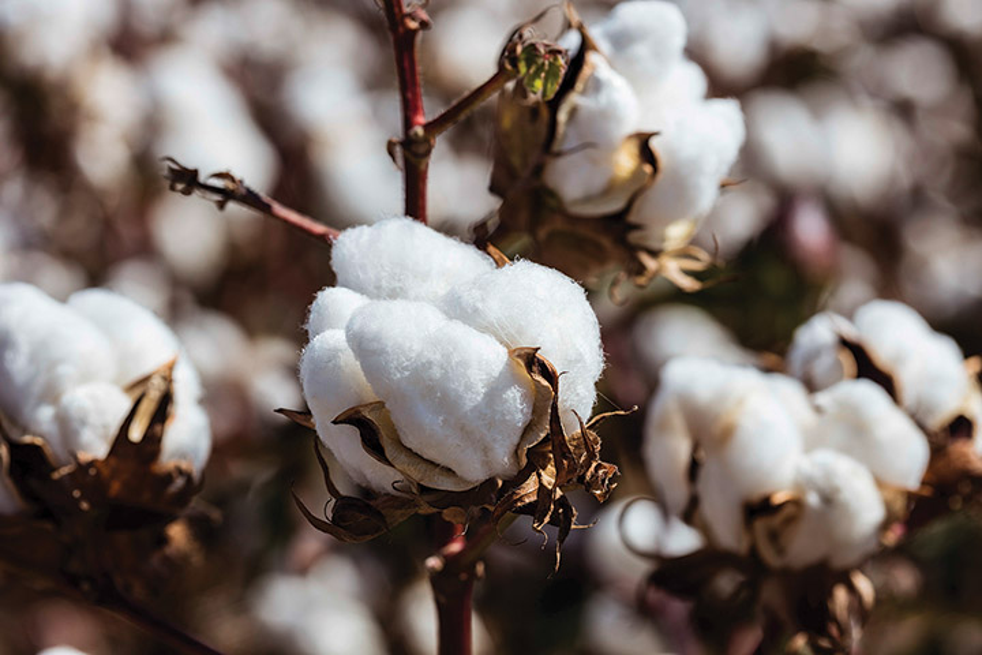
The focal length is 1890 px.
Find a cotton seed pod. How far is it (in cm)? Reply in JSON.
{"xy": [450, 380], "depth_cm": 38.5}
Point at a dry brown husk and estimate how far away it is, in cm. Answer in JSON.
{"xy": [461, 496], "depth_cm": 40.5}
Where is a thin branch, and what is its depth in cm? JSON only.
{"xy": [243, 198], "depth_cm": 45.1}
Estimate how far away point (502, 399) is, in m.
0.389
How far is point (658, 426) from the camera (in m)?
0.535
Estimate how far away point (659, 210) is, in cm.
49.3
